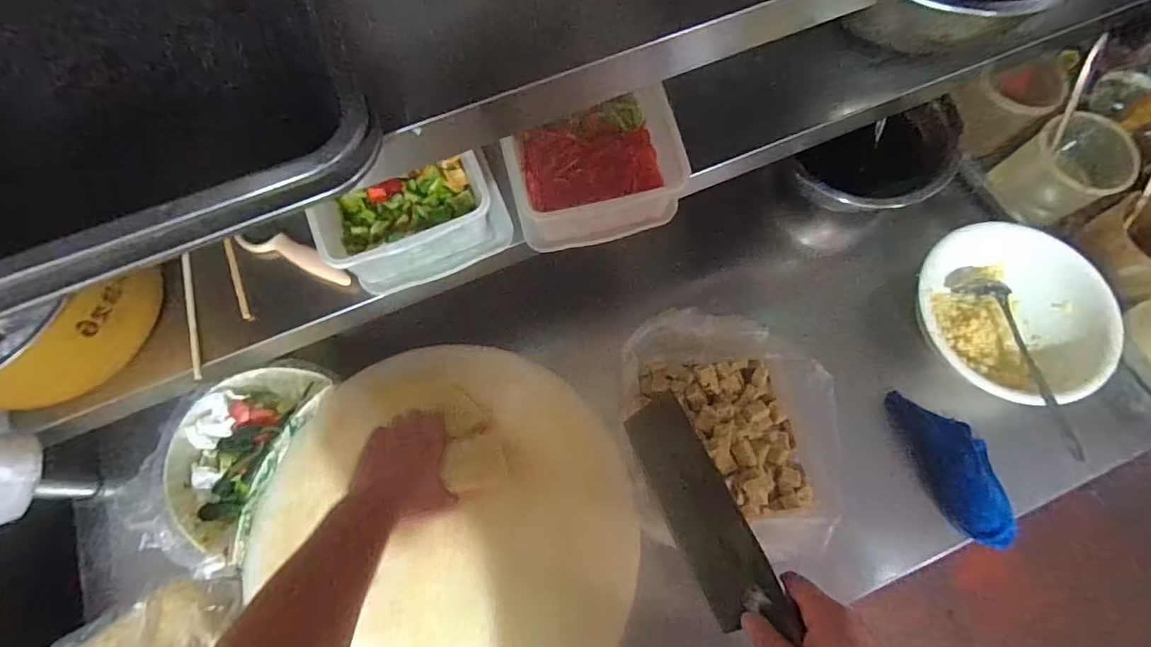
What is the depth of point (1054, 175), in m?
0.709
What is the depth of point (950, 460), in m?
0.671
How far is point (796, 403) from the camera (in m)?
0.576
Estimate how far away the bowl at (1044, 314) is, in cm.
71.3
